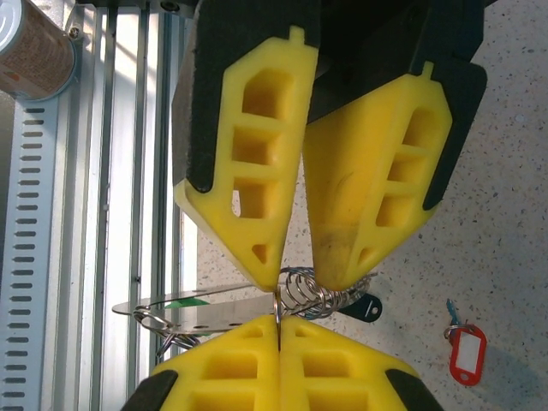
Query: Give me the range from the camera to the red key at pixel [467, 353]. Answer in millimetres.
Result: 260 mm from the camera.
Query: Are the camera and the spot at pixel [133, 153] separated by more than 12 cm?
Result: Yes
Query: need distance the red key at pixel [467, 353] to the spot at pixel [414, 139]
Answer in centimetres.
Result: Just about 24.1 cm.
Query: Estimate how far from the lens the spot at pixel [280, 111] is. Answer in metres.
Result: 0.077 m from the camera.
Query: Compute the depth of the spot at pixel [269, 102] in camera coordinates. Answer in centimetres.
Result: Looks like 7.9 cm.
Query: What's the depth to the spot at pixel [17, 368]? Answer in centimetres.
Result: The spot at pixel [17, 368] sits about 27.4 cm away.
